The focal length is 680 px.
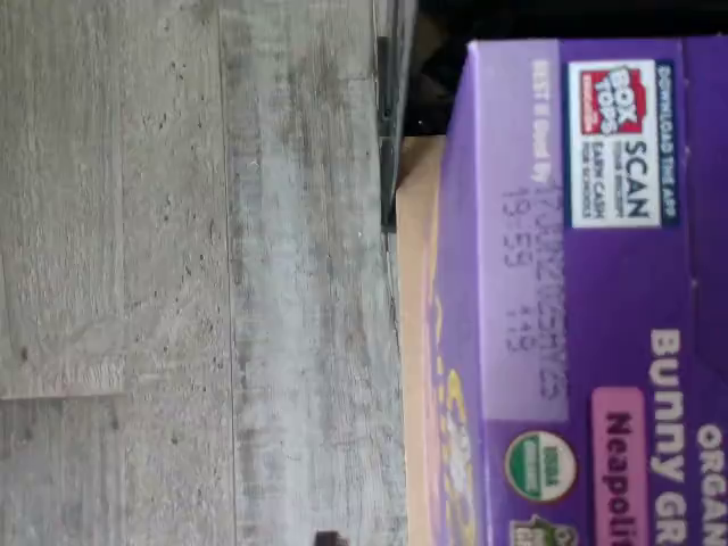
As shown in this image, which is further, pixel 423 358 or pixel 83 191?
pixel 83 191

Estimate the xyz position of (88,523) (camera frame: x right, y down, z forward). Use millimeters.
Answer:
(-150, 125, 362)

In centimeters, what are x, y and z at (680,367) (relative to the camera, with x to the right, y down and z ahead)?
(4.4, 1.2, 9.9)

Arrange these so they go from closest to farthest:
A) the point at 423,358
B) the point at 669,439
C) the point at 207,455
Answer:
the point at 669,439, the point at 423,358, the point at 207,455

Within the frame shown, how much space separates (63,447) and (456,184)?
12.40 inches

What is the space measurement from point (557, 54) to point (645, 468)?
6.2cm

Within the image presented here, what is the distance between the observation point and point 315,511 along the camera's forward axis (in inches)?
14.37

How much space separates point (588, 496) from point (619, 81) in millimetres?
61

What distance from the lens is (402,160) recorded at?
30.8 centimetres

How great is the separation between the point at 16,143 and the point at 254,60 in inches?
5.45

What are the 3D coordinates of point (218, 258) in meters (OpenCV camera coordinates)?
(-0.085, -0.014, 0.376)

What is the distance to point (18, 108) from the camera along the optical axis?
38.2 cm

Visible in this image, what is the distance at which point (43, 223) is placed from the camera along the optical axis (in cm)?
37.6

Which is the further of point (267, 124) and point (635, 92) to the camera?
point (267, 124)

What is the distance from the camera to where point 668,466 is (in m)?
0.098

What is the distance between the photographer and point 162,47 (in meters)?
0.386

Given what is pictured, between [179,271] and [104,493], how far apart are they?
12.3 cm

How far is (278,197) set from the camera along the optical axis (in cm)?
38.0

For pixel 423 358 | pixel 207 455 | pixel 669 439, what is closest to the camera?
pixel 669 439

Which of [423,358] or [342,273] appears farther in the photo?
[342,273]

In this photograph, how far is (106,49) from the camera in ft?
1.263

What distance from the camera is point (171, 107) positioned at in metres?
0.383
